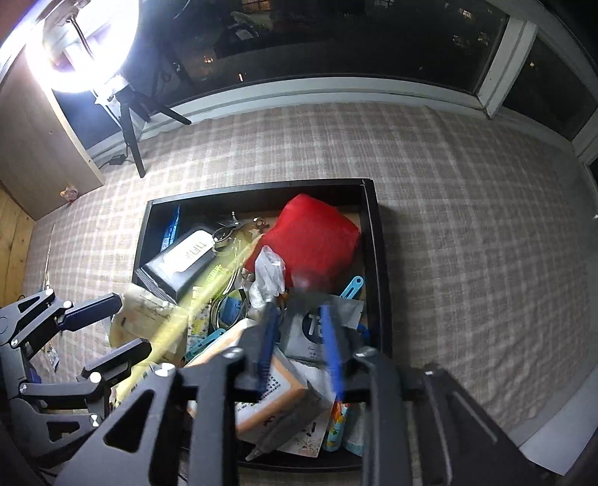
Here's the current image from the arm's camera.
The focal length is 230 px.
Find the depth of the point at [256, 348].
approximately 8.1 centimetres
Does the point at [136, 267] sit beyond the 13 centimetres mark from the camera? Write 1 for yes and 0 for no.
1
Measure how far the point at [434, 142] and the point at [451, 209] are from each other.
approximately 13.5 centimetres
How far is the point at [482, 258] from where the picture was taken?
approximately 25.8 centimetres
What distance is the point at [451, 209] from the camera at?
approximately 28.5 centimetres
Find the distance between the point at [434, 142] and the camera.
approximately 32.5 centimetres
